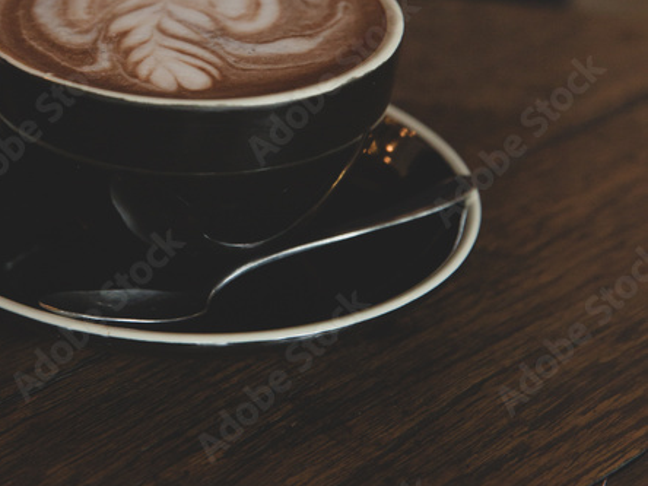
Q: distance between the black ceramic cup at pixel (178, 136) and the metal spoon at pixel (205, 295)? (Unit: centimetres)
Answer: approx. 4.4 cm
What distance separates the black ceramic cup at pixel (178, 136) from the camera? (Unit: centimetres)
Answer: approx. 42.9 cm
